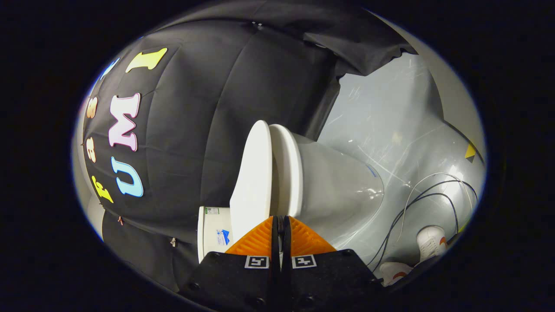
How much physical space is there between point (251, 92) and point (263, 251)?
67.7 cm

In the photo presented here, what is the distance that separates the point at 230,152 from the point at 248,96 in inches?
12.97

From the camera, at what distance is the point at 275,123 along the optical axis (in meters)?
0.70

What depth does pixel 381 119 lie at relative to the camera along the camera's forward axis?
441 mm

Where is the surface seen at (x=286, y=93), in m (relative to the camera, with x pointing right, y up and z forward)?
(0.030, 0.387, 0.632)

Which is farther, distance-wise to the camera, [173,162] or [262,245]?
[173,162]

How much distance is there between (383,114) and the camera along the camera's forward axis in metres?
0.43

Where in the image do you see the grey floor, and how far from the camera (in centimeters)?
(390, 121), 40.5 centimeters

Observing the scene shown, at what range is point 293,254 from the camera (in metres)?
0.07

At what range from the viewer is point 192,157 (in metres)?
0.64

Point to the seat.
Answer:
[286,169]

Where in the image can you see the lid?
(254, 173)

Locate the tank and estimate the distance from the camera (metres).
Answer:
[213,232], 0.434 metres

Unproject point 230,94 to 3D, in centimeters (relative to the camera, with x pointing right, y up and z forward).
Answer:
(-23.0, 35.0, 55.2)

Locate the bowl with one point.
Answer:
(338,190)

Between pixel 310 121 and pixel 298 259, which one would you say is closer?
pixel 298 259

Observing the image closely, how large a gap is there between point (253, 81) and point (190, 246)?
5.138 ft

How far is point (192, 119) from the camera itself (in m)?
0.55

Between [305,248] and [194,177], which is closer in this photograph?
[305,248]

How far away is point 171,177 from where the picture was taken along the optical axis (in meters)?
0.64

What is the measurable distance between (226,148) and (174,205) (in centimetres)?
60.5

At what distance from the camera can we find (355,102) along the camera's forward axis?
0.57 metres
